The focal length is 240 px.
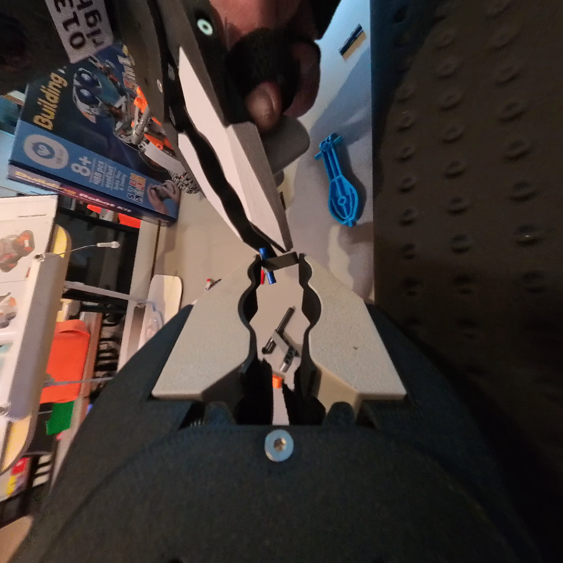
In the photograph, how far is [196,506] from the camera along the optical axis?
0.136 feet

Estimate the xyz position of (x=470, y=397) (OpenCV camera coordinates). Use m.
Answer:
(0.089, 0.054, 0.111)

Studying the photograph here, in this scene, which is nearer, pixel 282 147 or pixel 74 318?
pixel 282 147

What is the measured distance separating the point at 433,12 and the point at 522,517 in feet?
0.895

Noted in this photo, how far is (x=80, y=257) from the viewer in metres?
1.259

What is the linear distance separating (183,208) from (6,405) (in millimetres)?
364

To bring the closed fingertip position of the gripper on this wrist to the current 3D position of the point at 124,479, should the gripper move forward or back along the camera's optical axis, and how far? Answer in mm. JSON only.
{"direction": "back", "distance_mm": 107}

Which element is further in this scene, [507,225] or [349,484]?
[507,225]

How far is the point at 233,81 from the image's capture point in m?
0.115

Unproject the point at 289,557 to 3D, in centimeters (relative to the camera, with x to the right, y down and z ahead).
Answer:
(0.1, 4.3, 3.6)

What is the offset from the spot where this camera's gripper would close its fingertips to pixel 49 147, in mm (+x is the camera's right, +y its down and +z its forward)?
(-332, -177, 187)

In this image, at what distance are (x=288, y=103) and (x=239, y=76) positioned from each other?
29mm

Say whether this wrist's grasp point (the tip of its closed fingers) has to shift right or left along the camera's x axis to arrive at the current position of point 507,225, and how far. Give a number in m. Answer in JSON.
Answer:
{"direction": "right", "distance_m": 0.107}

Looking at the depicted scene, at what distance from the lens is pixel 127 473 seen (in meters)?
0.045

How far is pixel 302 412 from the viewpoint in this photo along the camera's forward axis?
19.3cm

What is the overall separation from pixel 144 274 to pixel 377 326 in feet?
2.014

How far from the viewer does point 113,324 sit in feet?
7.366

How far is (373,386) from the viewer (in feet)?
0.211

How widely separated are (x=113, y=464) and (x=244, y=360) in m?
0.036

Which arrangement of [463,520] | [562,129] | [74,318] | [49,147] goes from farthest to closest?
[74,318]
[49,147]
[562,129]
[463,520]

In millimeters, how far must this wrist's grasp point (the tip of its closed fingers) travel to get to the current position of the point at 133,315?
577

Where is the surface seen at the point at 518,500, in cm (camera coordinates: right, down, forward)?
(9.6, 8.9, 9.6)

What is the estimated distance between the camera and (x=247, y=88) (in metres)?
0.118

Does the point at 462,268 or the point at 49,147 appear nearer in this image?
the point at 462,268

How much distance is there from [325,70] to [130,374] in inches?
12.26

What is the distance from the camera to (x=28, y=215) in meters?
0.364

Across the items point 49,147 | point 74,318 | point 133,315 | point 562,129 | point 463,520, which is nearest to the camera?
point 463,520
